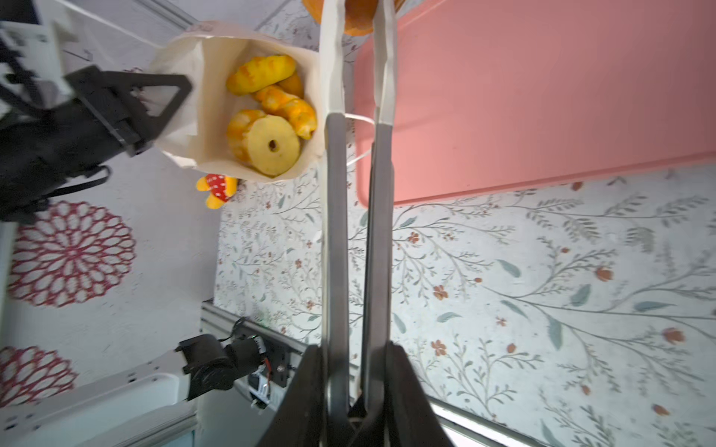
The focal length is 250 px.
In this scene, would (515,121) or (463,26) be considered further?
(463,26)

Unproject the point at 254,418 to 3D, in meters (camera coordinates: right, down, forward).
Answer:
(-0.216, 0.402, 0.533)

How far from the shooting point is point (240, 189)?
648 mm

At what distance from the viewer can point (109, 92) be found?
0.783 feet

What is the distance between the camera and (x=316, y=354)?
0.250 ft

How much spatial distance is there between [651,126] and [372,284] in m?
0.298

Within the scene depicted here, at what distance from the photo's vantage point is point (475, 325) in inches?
11.34

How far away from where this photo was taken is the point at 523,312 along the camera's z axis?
262 mm

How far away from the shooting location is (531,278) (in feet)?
0.851

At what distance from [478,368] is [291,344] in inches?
13.18

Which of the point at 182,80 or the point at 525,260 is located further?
the point at 182,80

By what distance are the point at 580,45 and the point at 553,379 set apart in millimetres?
309

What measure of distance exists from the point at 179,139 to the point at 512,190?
1.273ft

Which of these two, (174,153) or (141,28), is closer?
(174,153)

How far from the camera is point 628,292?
0.711ft

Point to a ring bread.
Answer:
(271, 145)

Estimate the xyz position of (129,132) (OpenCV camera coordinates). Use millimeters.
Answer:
(-223, -79, 246)

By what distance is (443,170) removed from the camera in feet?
1.056
